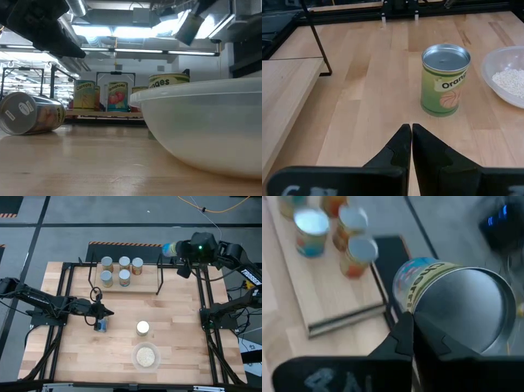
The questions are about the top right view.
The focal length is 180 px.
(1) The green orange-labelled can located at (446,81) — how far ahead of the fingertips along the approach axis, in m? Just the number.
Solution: 0.143
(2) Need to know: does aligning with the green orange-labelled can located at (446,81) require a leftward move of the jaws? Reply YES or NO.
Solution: NO.
